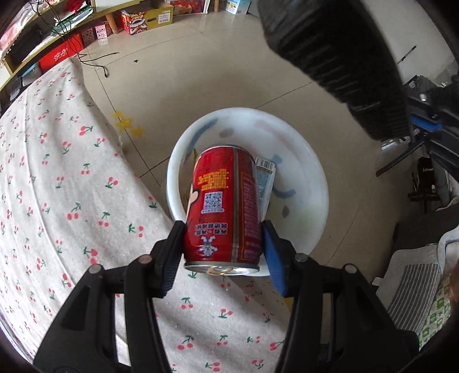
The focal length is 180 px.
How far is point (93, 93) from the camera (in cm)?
46.8
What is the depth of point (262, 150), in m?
0.252
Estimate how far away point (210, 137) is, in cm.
20.2
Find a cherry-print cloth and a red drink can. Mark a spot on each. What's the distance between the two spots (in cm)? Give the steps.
Cherry-print cloth: pixel (75, 207), depth ≈ 11.2 cm
Red drink can: pixel (223, 232), depth ≈ 8.9 cm
Offset in the image plane ≈ 12.8 cm
Depth offset = 11.2 − 8.9 = 2.3 cm
Straight-line distance = √(offset in the image plane² + depth offset²) = √(12.8² + 2.3²) = 13.0 cm
